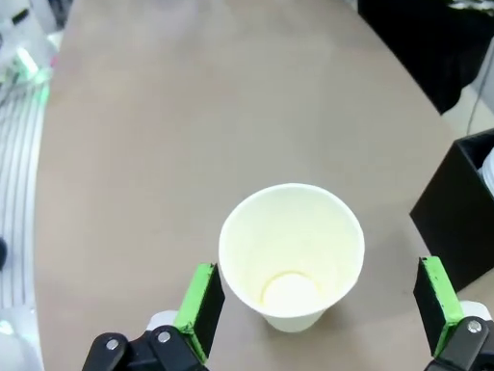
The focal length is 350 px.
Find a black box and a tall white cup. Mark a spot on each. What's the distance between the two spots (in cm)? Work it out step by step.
Black box: at (457, 218), depth ≈ 30.8 cm
Tall white cup: at (291, 240), depth ≈ 29.2 cm
Offset in the image plane ≈ 15.7 cm
Depth offset = 30.8 − 29.2 = 1.6 cm
Distance = √(offset in the image plane² + depth offset²) = √(15.7² + 1.6²) = 15.8 cm
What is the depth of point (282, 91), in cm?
50.4
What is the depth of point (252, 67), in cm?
52.9
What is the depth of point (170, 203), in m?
0.40
